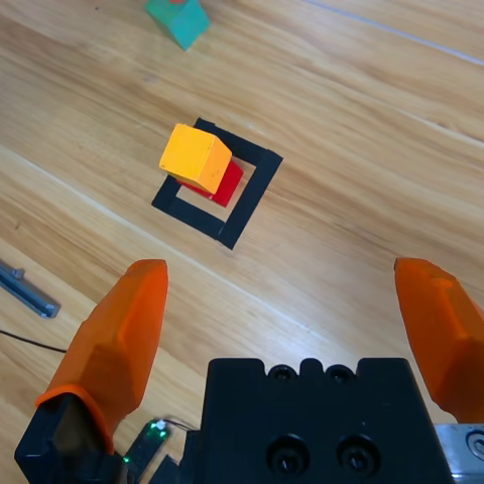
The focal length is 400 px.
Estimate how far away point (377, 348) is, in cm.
34.3
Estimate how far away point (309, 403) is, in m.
0.075
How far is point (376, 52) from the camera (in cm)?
37.3
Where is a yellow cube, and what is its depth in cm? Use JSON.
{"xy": [196, 156], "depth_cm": 31.4}
